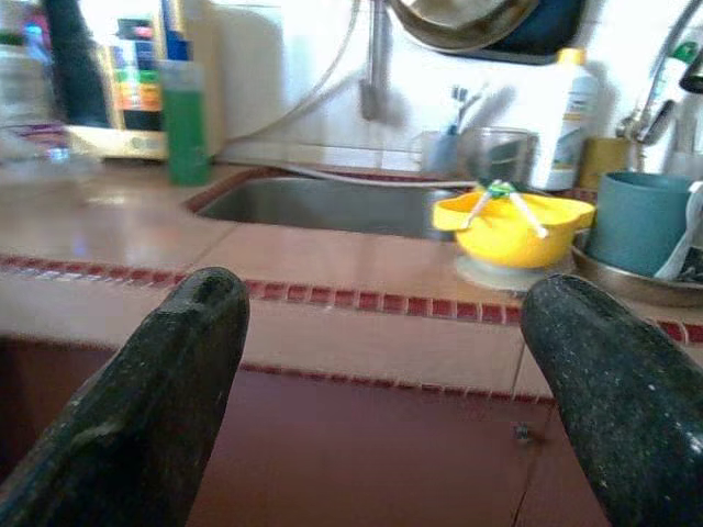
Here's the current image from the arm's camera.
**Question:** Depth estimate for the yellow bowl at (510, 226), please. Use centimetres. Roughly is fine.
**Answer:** About 35 centimetres.

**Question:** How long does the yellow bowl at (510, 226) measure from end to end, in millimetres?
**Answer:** I'd say 118 millimetres.

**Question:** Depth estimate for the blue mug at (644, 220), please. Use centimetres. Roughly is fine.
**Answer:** The blue mug at (644, 220) sits about 35 centimetres away.

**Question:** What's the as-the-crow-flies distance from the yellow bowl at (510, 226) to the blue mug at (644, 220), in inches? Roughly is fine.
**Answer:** Approximately 4 inches.

